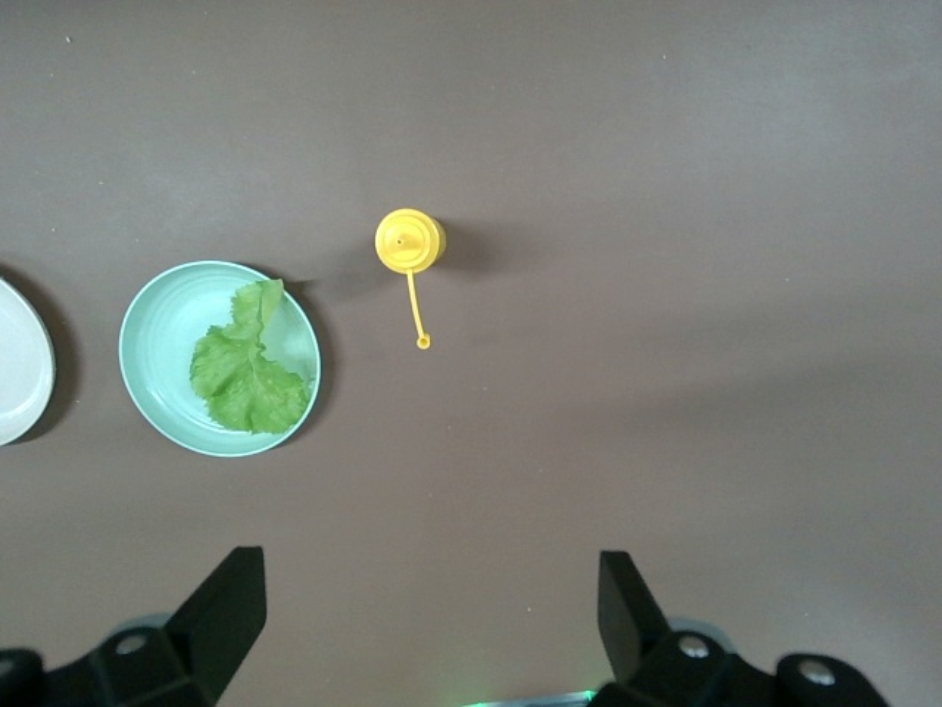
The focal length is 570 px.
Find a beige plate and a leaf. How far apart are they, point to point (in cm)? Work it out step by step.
Beige plate: at (22, 361), depth ~ 57.1 cm
Leaf: at (252, 368), depth ~ 56.4 cm
Difference across the image ~ 23.7 cm
Depth difference = 57.1 - 56.4 = 0.7 cm
Straight-line distance = sqrt(difference across the image**2 + depth difference**2) = sqrt(23.7**2 + 0.7**2) = 23.7 cm
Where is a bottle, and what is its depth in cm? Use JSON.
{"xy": [408, 240], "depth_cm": 41.1}
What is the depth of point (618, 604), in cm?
12.6
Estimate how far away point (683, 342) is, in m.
0.580
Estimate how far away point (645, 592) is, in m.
0.125
